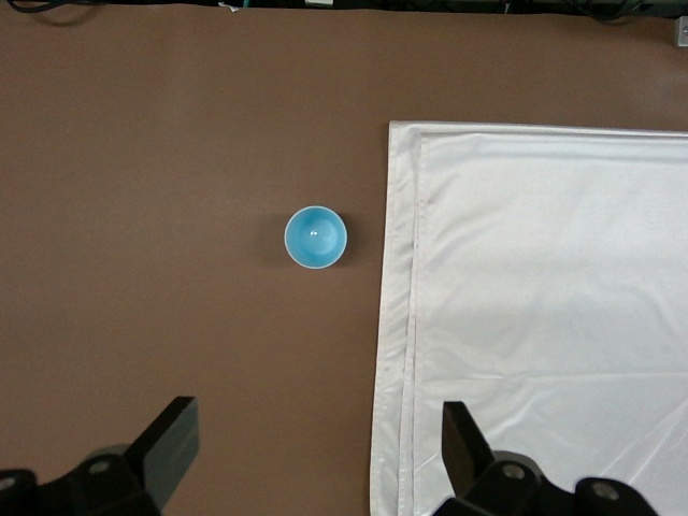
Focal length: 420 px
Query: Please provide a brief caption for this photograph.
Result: Robot grippers above a tabletop scene
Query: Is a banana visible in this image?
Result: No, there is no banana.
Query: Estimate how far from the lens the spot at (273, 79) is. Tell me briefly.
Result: It's roughly 57.9 cm from the lens.
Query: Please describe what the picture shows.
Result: The picture shows a small, round, light-blue vessel on a brown surface beside a folded white cloth, with two dark gripper parts at the lower edge.
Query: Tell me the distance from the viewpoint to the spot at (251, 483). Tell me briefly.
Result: The camera is 61.4 cm from the spot at (251, 483).
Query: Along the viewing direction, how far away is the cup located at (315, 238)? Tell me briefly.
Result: The camera is 59.1 cm from the cup located at (315, 238).
